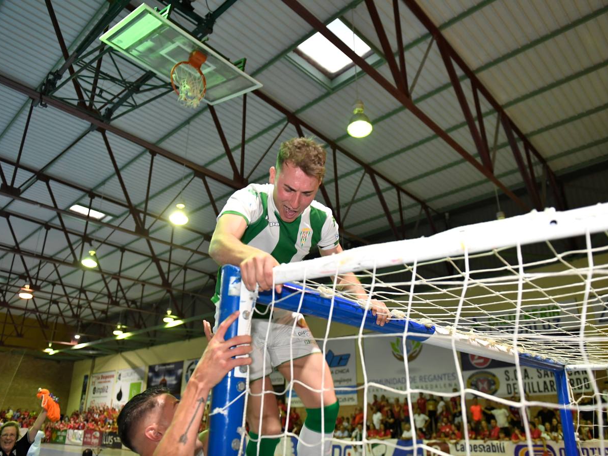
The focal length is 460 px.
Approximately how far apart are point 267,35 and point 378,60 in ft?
7.49

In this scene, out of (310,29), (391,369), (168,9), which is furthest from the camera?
(391,369)

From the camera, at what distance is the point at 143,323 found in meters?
25.7

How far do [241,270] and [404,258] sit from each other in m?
0.72

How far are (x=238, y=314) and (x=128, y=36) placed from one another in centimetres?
543

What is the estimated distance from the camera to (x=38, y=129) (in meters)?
12.1

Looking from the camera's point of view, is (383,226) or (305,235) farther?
(383,226)

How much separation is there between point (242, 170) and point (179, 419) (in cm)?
924

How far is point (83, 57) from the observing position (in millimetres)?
8168

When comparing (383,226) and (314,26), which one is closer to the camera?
(314,26)

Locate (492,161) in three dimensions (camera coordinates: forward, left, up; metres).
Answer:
(10.48, -4.32, 1.53)

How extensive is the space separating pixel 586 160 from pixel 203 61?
10.6 meters

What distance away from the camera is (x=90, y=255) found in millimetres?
14738

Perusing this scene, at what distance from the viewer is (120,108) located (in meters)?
11.3

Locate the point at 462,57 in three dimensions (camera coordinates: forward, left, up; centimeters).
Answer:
(912, -317, 341)

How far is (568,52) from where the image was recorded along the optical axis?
8.83m

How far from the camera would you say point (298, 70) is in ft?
31.7

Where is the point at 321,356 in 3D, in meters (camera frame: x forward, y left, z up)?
(2.70, -0.11, -0.76)

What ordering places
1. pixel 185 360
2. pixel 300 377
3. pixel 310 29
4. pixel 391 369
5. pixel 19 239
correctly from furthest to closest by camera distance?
pixel 185 360
pixel 19 239
pixel 391 369
pixel 310 29
pixel 300 377

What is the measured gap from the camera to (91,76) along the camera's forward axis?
9.29 meters

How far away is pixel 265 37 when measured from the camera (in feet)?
29.4

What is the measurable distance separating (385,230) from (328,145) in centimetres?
566

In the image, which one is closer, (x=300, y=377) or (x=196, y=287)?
(x=300, y=377)
